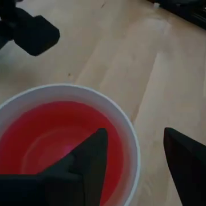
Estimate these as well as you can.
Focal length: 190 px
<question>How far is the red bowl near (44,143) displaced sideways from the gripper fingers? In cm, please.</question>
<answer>Left by 10.0 cm</answer>
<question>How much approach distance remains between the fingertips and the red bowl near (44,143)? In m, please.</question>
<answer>Approx. 0.096 m</answer>
